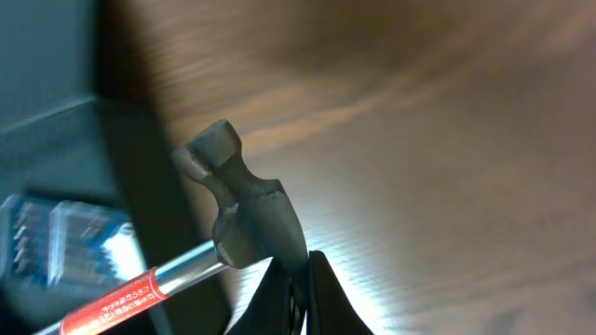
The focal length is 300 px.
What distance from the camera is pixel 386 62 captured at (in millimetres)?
230

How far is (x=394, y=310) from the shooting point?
0.805ft

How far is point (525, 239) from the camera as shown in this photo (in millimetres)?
232

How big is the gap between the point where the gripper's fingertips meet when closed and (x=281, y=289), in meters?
0.024

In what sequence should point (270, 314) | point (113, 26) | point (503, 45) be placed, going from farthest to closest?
point (113, 26)
point (503, 45)
point (270, 314)

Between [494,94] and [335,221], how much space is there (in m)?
0.154

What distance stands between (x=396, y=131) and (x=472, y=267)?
0.124m

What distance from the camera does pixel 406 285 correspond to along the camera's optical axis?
0.797 feet

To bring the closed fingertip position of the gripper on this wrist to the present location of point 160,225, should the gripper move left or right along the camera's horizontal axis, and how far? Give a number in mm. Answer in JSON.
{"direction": "left", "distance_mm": 91}

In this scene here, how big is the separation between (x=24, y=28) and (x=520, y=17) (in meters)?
0.359

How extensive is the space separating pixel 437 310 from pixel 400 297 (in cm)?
3.1

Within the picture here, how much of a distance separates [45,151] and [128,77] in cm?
9.9

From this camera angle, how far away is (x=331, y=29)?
0.232 meters

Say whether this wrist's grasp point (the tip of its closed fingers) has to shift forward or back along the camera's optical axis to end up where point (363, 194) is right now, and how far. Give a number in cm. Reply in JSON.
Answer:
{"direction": "forward", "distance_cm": 14.5}

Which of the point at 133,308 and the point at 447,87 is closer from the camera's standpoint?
the point at 133,308

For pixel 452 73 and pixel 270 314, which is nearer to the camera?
pixel 270 314

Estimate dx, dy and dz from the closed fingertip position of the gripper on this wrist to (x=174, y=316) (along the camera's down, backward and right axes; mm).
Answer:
(58, -90, -74)

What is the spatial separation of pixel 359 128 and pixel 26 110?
22.6 centimetres

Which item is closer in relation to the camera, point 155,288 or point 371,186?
point 155,288

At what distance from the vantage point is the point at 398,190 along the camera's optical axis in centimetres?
23.7

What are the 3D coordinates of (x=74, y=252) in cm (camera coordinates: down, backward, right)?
(7.6, -26.2, -19.3)

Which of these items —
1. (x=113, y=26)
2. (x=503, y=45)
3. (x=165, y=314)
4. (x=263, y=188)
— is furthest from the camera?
(x=113, y=26)

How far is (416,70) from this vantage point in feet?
0.750

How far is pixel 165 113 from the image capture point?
248 mm

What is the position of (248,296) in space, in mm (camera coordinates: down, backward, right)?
(111, -256, -40)

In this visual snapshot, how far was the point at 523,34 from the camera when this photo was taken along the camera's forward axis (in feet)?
0.721

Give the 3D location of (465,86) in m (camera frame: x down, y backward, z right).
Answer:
(-0.061, -0.226, 0.128)
